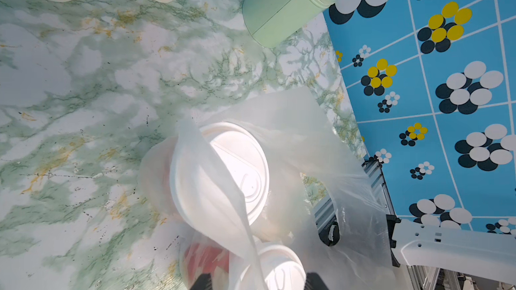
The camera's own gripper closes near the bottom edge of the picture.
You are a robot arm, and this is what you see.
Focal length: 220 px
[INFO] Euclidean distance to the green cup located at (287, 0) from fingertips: 40.8 cm
